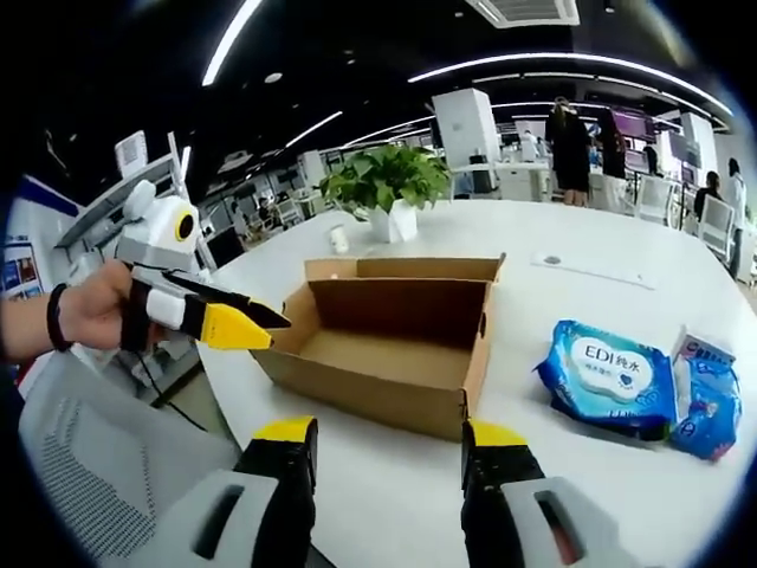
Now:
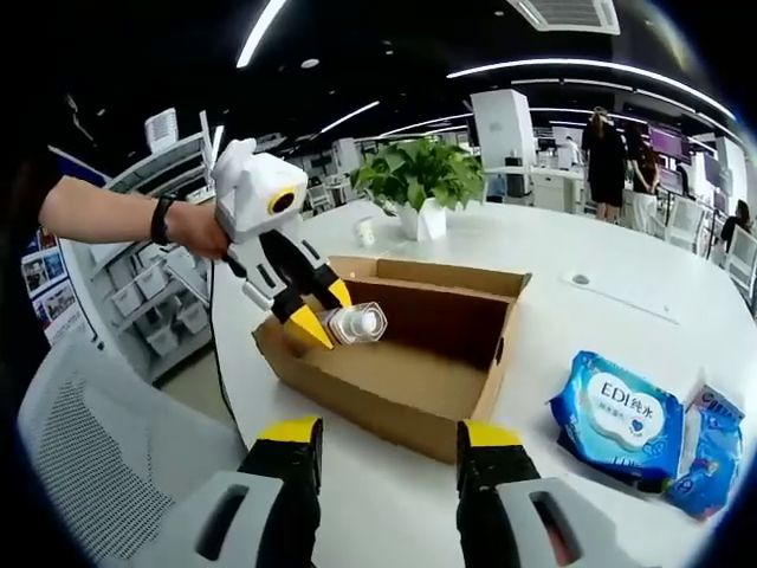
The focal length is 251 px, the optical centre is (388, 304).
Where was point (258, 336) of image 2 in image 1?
hidden
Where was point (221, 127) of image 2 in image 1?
[188, 148]
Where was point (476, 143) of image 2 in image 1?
[439, 145]
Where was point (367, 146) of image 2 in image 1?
[332, 156]
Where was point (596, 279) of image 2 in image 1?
[567, 258]
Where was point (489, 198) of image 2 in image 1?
[456, 196]
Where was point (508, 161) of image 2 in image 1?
[472, 159]
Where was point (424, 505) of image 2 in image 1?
[432, 483]
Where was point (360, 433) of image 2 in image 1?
[358, 423]
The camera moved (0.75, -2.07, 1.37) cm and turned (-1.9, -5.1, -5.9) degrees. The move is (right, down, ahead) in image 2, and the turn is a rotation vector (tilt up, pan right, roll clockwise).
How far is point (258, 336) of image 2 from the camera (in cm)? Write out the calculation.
In image 1: hidden, so can't triangulate
Depth by eye ≈ 30.6 cm
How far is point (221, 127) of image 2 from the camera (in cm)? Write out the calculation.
In image 1: (188, 148)
Lens distortion: too large to triangulate
Depth by eye ≈ 268.8 cm
